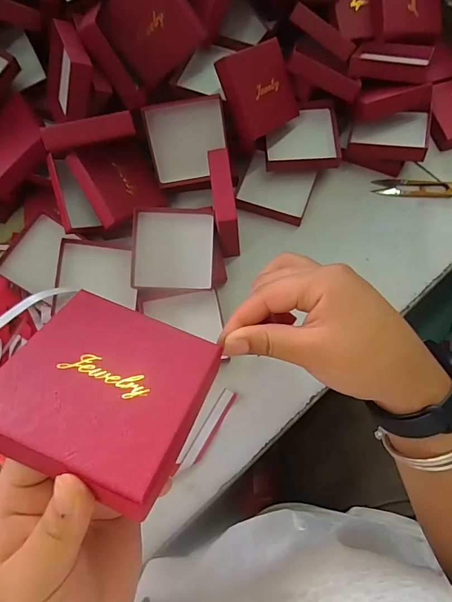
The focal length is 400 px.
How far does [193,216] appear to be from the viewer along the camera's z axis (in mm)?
470

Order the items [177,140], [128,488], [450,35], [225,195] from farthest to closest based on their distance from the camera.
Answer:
[450,35]
[177,140]
[225,195]
[128,488]

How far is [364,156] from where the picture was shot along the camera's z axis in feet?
1.690

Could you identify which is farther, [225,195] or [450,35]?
[450,35]

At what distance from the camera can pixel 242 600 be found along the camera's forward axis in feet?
0.741

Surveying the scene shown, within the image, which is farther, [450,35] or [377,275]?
[450,35]

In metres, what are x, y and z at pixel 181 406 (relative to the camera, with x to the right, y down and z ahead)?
(-0.021, 0.049, 0.185)

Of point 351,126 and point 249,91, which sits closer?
point 249,91

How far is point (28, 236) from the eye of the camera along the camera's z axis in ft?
1.572

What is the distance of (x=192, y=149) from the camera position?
1.609 feet

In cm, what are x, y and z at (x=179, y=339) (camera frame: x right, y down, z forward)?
(-2.5, 2.0, 21.3)

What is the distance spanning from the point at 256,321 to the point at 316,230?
312mm

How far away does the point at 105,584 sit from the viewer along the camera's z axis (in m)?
0.190

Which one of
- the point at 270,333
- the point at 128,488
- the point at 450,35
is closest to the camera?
the point at 128,488

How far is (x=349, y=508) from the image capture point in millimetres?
487

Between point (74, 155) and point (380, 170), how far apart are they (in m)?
0.377

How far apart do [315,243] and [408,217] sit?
125 mm

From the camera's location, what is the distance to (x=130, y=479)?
0.158 metres

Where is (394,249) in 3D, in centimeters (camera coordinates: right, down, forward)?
(21.2, -6.4, 50.2)

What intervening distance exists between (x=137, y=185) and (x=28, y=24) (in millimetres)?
231

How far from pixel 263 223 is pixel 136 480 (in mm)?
390

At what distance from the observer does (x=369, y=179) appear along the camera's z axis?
52.0 centimetres

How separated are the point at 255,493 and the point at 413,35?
74.5 cm
